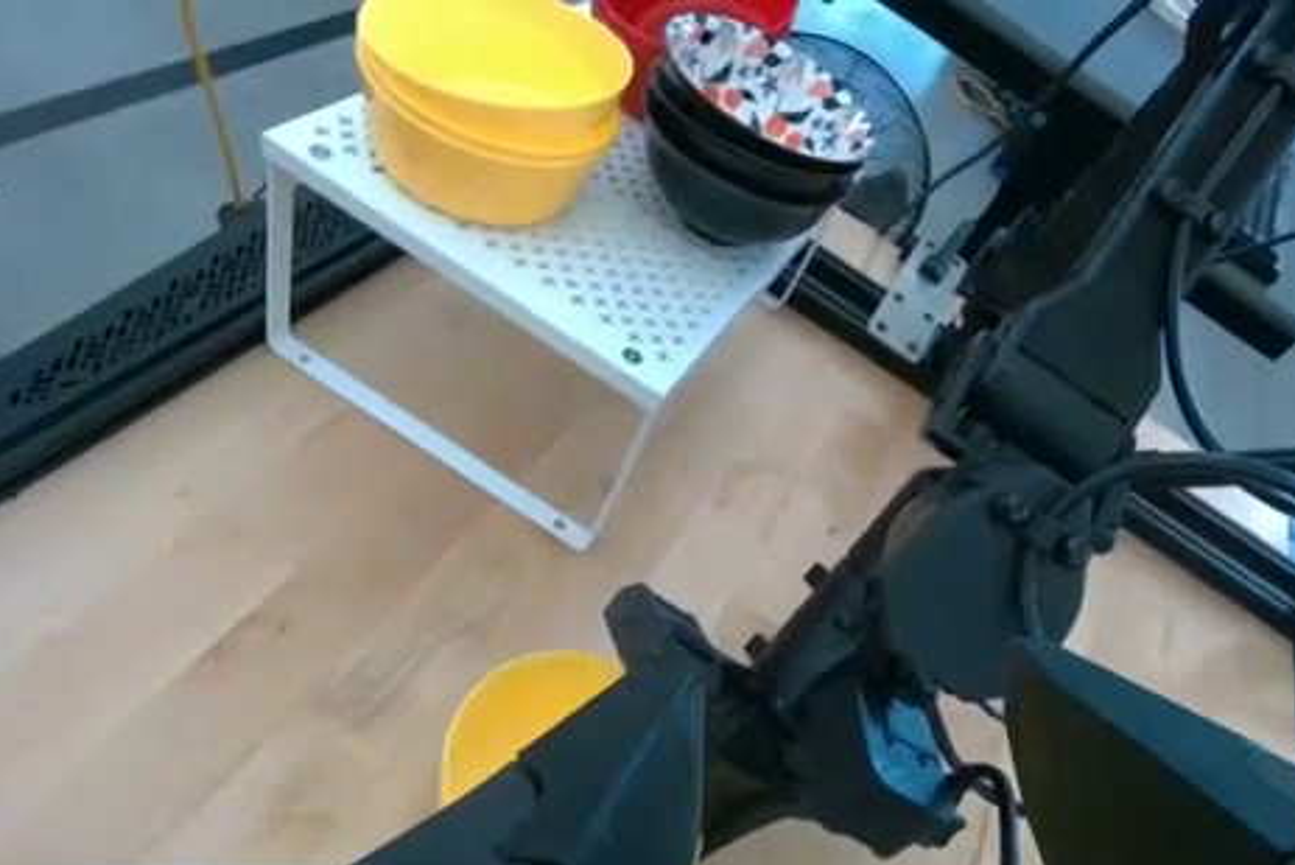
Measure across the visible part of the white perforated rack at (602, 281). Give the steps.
True size ~ 21.5 cm
Edges: (291, 121), (673, 390)
Size in pixels = sqrt((673 - 291)**2 + (390 - 121)**2) = 467 px
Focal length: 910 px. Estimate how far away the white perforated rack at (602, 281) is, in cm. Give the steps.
Distance from the camera = focal length * true size / size in pixels = 910 * 21.5 / 467 = 41.9 cm
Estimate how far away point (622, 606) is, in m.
0.353
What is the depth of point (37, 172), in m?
1.548
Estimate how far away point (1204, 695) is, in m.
0.662
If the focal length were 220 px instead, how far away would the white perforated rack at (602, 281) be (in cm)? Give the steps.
Distance from the camera = focal length * true size / size in pixels = 220 * 21.5 / 467 = 10.1 cm
